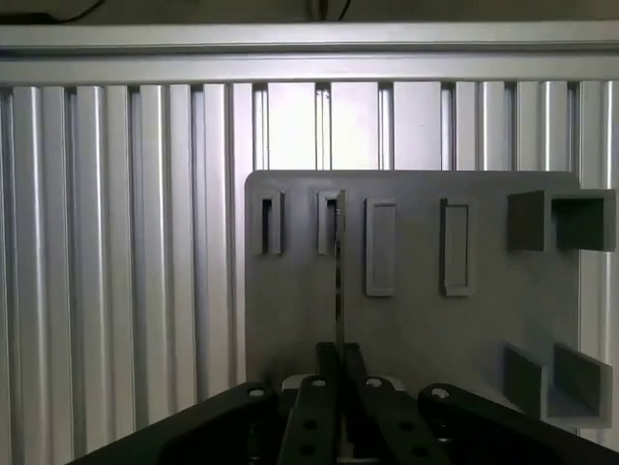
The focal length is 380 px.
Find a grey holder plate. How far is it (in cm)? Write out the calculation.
Pixel: (446, 291)
Endpoints: (245, 293), (577, 299)
Size in the image = √((577 − 245)² + (299 − 293)²) = 332 px
Physical size ≈ 20.7 cm
Depth = focal length × physical size ÷ size in the image = 380 × 20.7 ÷ 332 = 23.7 cm
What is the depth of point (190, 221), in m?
0.241
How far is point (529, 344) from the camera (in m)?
0.234
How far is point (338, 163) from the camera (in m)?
0.240
